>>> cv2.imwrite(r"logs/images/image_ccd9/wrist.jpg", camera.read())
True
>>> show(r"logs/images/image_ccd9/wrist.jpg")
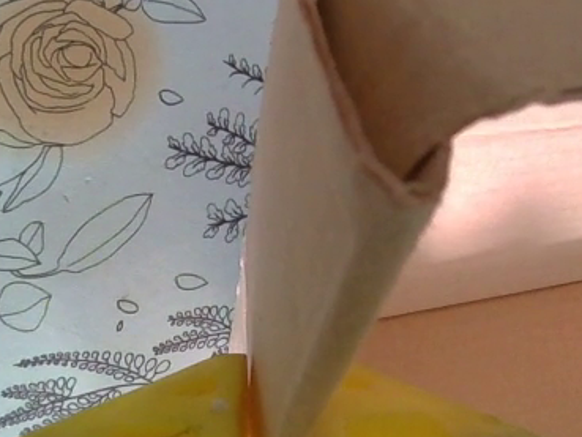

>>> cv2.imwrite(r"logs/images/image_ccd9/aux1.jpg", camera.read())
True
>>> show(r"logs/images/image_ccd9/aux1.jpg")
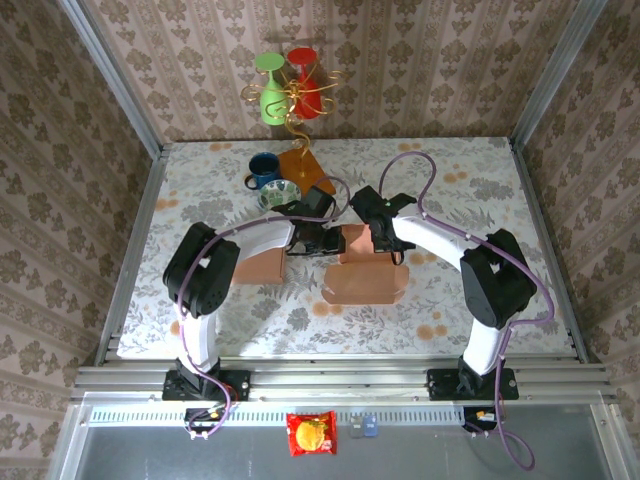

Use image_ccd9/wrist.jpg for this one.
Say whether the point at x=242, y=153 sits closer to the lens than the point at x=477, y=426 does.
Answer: nope
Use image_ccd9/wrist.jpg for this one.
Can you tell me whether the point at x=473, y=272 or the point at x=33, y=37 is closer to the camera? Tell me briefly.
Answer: The point at x=33, y=37 is nearer.
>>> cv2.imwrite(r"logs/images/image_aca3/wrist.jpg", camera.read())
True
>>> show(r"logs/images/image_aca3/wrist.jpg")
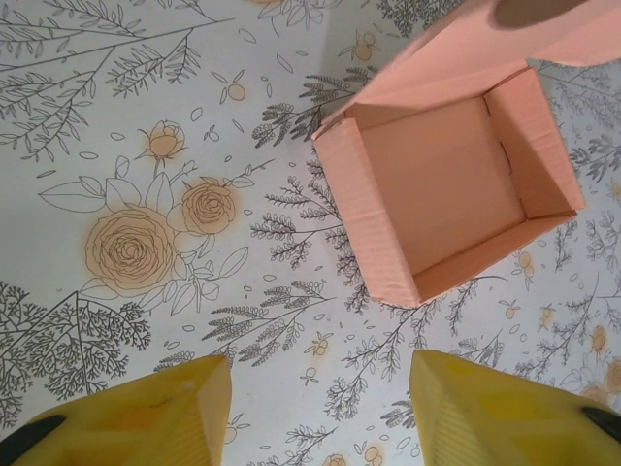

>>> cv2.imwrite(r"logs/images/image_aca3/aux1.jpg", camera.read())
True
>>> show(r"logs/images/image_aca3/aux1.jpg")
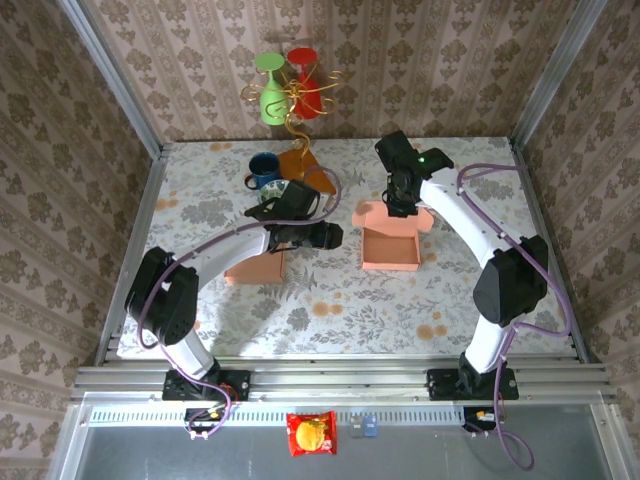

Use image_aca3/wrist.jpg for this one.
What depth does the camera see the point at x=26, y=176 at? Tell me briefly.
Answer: Roughly 16.4 cm.
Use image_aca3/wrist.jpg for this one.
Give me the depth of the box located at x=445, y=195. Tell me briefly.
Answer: It's about 25.4 cm away.
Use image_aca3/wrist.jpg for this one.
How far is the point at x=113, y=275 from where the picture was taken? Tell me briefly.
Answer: Maybe 17.5 cm.
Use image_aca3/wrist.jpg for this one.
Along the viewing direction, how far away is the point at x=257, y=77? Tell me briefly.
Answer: Somewhere near 21.0 cm.
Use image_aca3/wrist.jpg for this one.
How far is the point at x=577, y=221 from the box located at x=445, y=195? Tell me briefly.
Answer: Somewhere around 14.5 cm.
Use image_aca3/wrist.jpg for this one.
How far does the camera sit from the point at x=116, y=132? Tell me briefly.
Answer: 18.0 cm from the camera.
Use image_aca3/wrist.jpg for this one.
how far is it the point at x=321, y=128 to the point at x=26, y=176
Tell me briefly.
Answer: 14.1 cm or so.
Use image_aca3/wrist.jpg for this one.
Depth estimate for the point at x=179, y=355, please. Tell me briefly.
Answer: The camera is 18.3 cm from the point at x=179, y=355.
